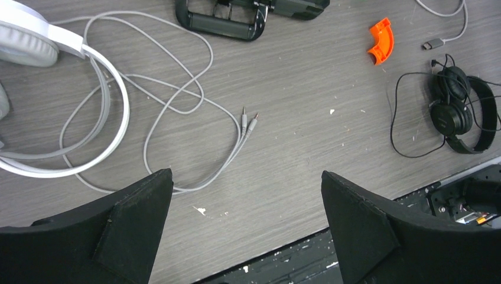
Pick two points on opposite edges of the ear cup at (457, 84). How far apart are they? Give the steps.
Physical span ≈ 6.4 cm
Endpoints: (445, 68), (466, 95)
Apparent span = √((466 − 445)² + (95 − 68)²) = 34 px
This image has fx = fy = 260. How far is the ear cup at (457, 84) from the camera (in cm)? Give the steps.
Depth = focal length × physical span ÷ apparent span = 260 × 6.4 ÷ 34 = 48.9 cm
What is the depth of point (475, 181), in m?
0.497
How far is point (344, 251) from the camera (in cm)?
11.3
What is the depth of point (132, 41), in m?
0.381
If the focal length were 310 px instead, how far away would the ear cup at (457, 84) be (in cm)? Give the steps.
Depth = focal length × physical span ÷ apparent span = 310 × 6.4 ÷ 34 = 58.4 cm
